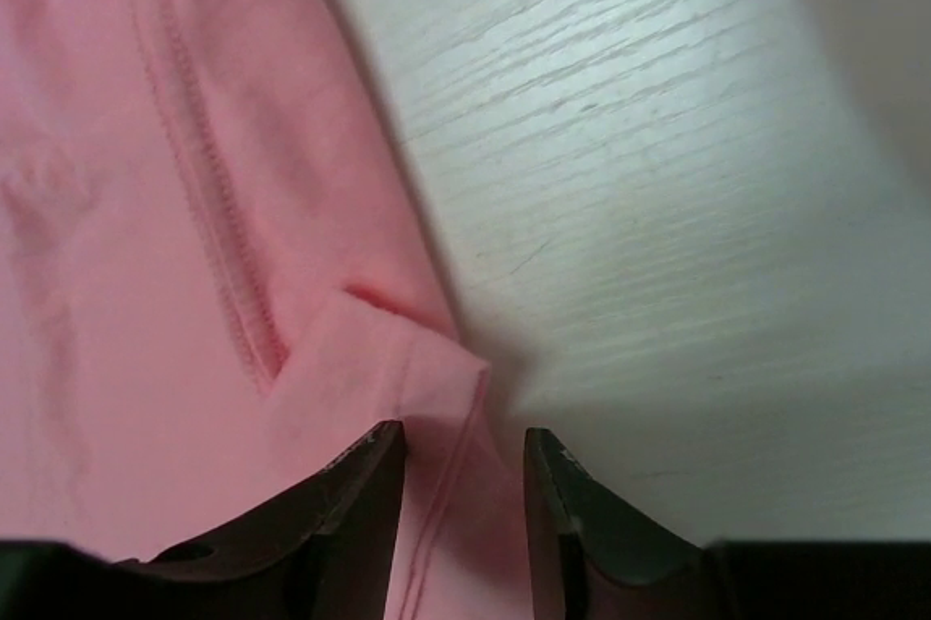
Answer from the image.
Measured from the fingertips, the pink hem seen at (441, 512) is 3 cm away.
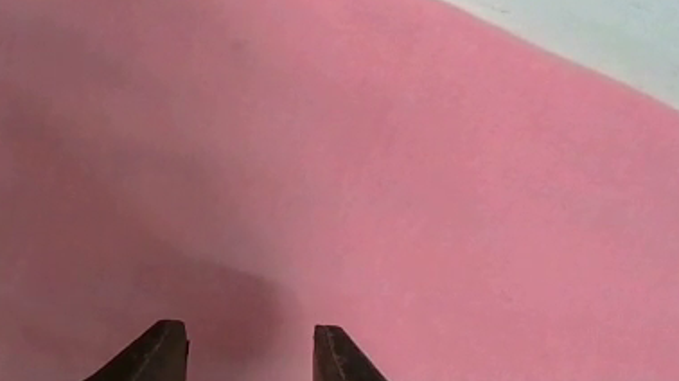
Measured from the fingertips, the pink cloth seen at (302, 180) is 5 cm away.
